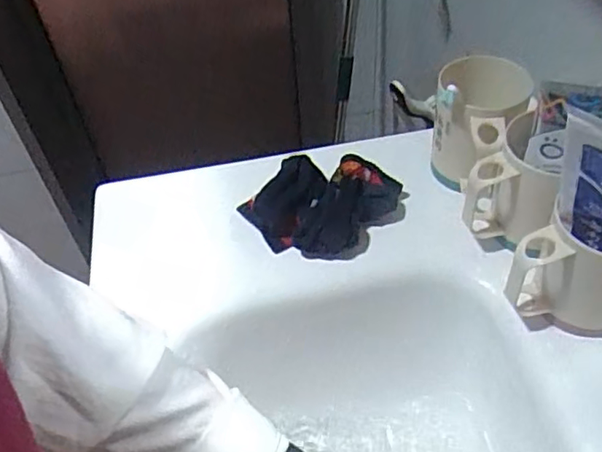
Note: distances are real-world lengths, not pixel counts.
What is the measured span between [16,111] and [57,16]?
1.154ft

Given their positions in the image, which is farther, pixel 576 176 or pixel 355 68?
pixel 355 68

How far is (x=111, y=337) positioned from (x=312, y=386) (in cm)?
27.3

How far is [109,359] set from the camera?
0.298m

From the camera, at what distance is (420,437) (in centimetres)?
53.4

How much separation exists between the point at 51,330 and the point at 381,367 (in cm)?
33.3

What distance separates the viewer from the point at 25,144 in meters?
1.153

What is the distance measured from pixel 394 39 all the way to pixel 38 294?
2.766 ft

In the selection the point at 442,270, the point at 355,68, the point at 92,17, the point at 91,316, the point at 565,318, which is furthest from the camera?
the point at 92,17

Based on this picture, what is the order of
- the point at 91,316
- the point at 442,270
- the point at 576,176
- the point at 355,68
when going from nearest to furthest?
1. the point at 91,316
2. the point at 576,176
3. the point at 442,270
4. the point at 355,68

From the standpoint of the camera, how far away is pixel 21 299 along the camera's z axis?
0.275 meters

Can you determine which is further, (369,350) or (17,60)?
(17,60)

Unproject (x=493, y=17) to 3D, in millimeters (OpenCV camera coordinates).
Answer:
(283, -307, 860)

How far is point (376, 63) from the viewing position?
3.660ft

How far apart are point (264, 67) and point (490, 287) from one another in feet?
3.191

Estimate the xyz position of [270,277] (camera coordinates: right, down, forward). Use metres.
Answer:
(-0.027, 0.045, 0.514)

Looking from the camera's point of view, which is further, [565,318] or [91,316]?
[565,318]

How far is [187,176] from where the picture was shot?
0.584 m

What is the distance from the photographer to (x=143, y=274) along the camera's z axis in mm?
557

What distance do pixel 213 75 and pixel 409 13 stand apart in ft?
2.174

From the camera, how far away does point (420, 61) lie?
102.0cm

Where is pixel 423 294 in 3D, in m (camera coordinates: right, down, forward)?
(0.108, 0.060, 0.514)

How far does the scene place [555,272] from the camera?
436 mm
